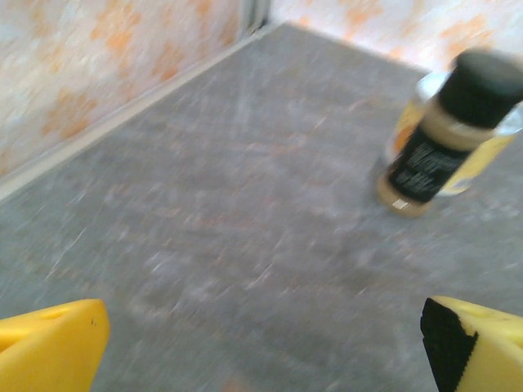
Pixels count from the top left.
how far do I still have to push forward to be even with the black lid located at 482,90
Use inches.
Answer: approx. 3.8 inches
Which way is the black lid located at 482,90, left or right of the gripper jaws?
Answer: right
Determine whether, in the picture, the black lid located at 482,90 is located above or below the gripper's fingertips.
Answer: above
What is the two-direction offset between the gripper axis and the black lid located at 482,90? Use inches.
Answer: 4.3 inches to the right / 2.0 inches up
